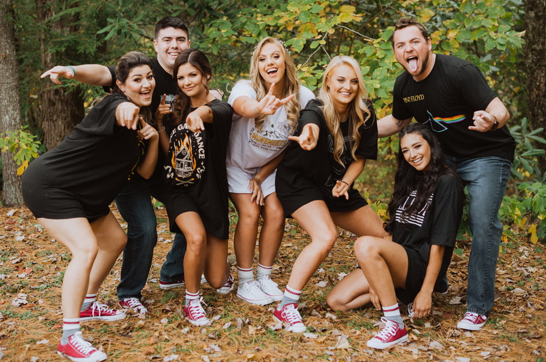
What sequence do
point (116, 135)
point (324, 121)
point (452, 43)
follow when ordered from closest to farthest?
point (116, 135) < point (324, 121) < point (452, 43)

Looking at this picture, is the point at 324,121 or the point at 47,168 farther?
the point at 324,121

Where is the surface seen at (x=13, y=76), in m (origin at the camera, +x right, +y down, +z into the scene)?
(-3.63, -1.46, 6.62)

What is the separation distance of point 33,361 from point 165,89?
220 centimetres

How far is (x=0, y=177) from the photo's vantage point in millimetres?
7547

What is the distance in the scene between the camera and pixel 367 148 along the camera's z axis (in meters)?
3.85

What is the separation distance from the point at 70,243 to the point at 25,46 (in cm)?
601

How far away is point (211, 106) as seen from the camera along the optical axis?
11.5ft

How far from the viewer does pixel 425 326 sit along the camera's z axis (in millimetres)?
3555

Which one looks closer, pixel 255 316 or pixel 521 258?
pixel 255 316

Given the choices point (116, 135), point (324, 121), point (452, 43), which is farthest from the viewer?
point (452, 43)

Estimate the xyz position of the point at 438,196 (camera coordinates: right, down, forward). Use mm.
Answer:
(1226, 117, 3508)

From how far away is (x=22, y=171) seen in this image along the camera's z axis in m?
6.04

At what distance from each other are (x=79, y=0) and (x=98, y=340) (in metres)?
4.64

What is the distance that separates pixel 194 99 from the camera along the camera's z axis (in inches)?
145

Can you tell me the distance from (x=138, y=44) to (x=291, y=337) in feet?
15.9

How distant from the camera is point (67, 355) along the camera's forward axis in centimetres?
302

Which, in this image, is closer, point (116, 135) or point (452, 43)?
point (116, 135)

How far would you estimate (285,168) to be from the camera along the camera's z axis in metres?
3.78

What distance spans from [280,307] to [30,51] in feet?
19.9

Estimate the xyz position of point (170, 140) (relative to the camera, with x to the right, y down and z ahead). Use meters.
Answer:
(-0.78, -0.31, 3.63)

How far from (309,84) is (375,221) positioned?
150 centimetres

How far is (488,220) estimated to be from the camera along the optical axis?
3564mm
